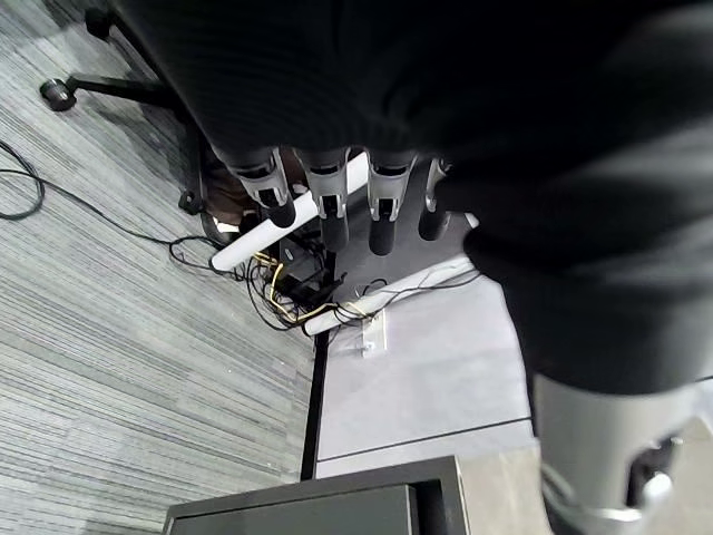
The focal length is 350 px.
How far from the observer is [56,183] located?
0.65m

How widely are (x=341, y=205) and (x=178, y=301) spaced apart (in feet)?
2.46

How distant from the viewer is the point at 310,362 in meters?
1.06

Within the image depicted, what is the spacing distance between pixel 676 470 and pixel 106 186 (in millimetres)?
956

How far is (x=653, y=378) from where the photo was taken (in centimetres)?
6.4

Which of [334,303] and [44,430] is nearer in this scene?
[44,430]

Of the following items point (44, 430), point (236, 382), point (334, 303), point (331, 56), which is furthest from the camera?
point (334, 303)

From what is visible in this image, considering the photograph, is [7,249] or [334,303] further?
[334,303]

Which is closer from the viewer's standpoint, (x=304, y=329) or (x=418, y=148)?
(x=418, y=148)

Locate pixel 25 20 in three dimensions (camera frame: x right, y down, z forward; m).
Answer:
(-0.716, -0.564, 0.705)

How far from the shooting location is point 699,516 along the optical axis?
192 mm

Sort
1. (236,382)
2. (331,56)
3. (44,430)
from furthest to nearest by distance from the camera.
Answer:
1. (236,382)
2. (44,430)
3. (331,56)

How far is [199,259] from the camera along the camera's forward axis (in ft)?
2.83

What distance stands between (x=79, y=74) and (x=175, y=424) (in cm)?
74.1

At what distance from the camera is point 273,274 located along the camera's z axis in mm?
1010

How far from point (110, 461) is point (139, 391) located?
119 mm

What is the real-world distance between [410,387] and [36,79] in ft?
3.40

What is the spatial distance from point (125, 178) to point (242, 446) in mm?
652

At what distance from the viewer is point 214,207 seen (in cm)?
89.2

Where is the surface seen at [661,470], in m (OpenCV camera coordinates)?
(0.120, 0.074, 0.138)

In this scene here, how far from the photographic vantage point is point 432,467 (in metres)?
0.29

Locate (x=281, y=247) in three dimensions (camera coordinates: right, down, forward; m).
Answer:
(-0.253, -0.121, 1.059)

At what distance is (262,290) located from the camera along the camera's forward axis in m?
0.99
